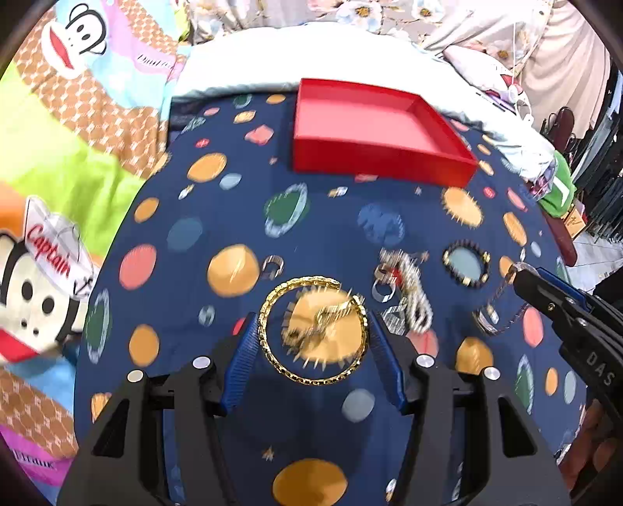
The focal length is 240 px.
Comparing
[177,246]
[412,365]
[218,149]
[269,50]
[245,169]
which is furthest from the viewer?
[269,50]

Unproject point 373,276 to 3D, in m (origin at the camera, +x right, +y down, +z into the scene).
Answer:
(0.056, 0.021, 0.211)

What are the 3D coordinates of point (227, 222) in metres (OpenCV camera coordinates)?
(-0.085, -0.031, 0.232)

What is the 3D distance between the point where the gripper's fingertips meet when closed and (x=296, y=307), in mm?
63

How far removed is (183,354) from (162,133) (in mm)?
391

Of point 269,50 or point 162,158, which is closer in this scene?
point 162,158

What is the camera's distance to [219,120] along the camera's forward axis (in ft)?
1.14

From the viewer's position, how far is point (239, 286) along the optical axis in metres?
0.20

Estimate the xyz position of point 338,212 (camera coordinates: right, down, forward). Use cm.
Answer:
(2.8, -4.3, 24.7)

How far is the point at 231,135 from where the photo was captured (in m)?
0.32

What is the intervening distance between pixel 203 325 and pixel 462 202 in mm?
334

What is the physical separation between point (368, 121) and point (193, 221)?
1.063ft

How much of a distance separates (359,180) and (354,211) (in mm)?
52

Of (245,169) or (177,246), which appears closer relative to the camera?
(177,246)

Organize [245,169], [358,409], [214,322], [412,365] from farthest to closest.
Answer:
[245,169], [214,322], [358,409], [412,365]

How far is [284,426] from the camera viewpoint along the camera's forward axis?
141 mm

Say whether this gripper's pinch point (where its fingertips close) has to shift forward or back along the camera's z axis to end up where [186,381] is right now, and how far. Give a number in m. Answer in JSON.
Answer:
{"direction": "back", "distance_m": 0.068}

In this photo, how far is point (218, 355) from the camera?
79mm

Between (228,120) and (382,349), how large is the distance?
40.7 centimetres

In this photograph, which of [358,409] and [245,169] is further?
[245,169]

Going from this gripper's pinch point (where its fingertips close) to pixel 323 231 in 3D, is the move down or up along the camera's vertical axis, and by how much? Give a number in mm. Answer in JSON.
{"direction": "up", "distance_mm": 56}

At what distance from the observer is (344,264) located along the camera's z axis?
216mm

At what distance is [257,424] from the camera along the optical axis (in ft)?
0.46

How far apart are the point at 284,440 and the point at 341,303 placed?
0.12 metres

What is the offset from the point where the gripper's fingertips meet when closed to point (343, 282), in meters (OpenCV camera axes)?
(0.028, -0.009, 0.075)

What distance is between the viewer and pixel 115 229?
260 mm

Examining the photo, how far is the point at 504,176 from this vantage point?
1.102 ft
